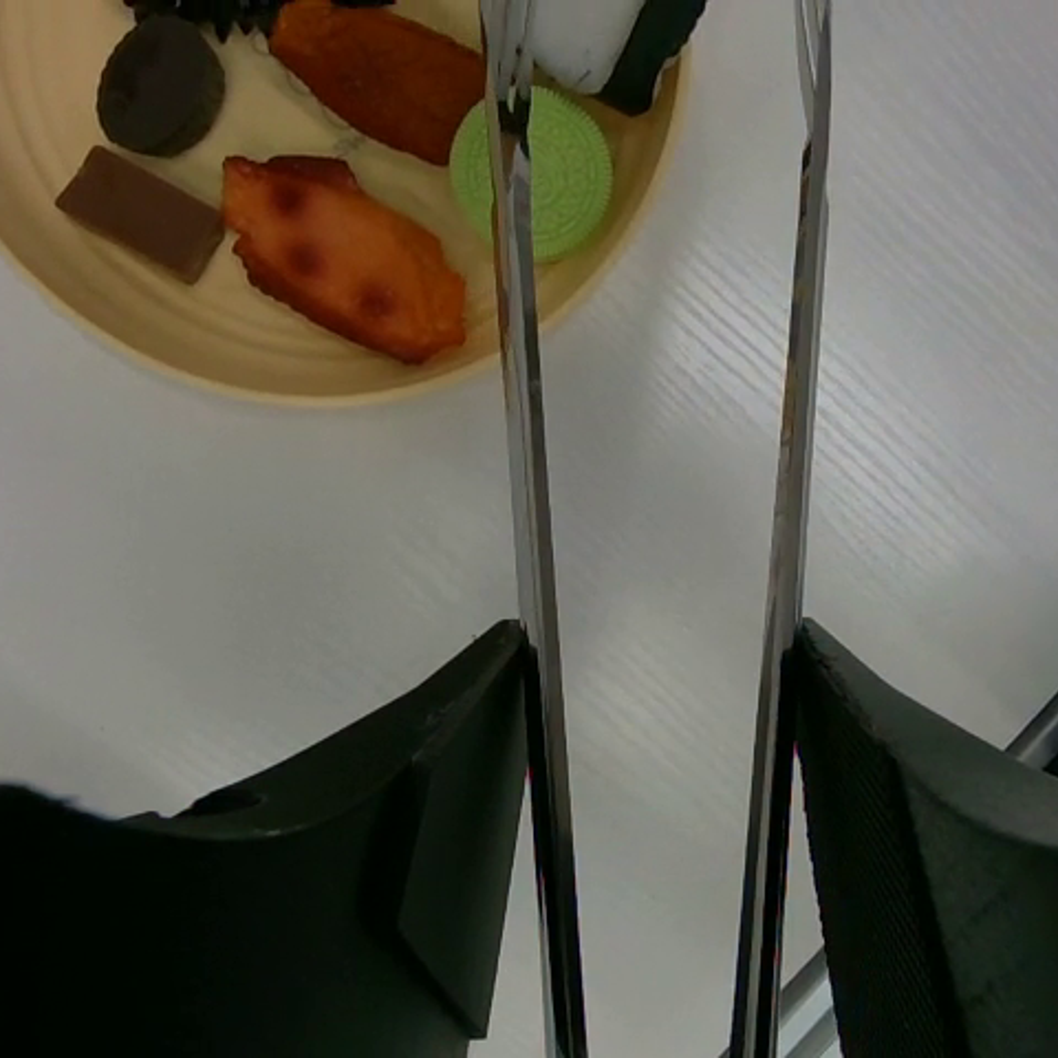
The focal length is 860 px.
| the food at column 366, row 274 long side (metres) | 0.07 |
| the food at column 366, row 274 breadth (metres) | 0.04 |
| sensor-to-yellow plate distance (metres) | 0.23 |
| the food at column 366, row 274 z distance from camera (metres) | 0.23 |
